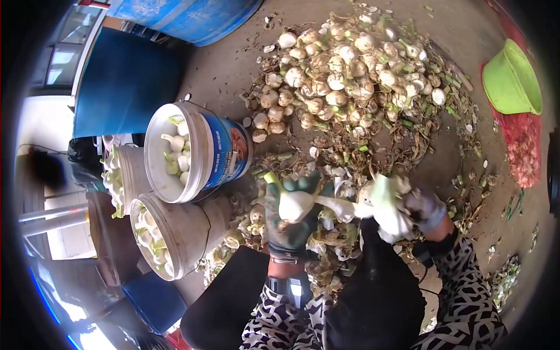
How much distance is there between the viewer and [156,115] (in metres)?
0.423

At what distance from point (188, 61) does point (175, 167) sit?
65.6cm

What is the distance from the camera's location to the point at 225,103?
26.69 inches

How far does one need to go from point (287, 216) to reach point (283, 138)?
388mm

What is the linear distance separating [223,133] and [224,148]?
0.043 metres

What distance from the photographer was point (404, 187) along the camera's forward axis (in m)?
0.217

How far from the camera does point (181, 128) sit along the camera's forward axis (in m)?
0.512

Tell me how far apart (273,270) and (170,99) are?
1.021m

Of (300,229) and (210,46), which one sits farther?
(210,46)

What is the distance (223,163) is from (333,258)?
0.473 m

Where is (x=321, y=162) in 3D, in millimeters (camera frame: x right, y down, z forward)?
(105, -30, 574)

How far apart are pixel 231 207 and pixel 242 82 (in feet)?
1.650

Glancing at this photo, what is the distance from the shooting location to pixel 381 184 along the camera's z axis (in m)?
0.217

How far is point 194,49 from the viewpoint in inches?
28.46

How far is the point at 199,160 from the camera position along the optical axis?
15.22 inches

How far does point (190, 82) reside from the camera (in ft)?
2.450

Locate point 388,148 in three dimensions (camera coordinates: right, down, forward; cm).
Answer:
(31.7, -7.4, 50.6)

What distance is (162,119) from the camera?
44.9cm

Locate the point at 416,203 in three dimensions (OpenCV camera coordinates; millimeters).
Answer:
(184, 44, 209)
